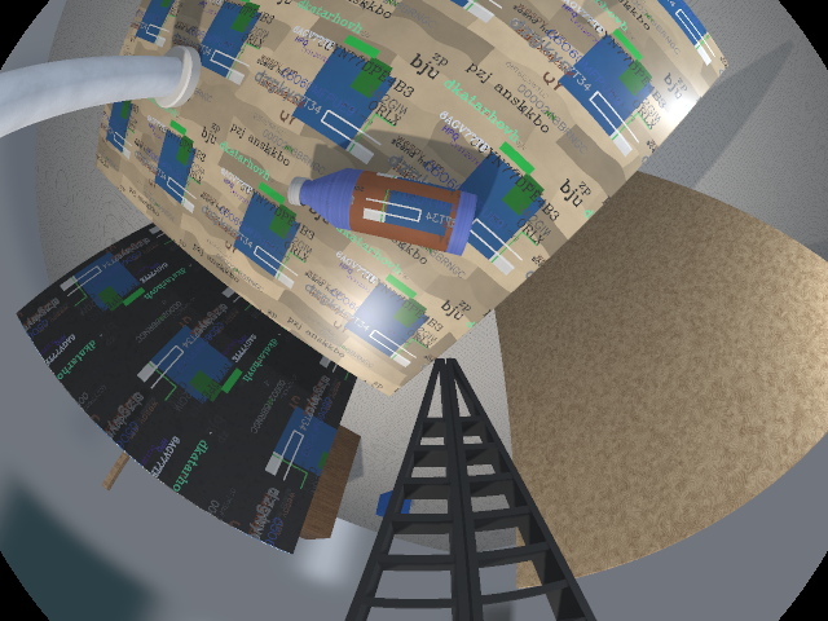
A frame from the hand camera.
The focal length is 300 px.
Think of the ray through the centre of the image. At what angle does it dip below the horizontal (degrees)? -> 56
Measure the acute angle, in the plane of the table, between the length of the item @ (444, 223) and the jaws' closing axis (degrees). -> 12
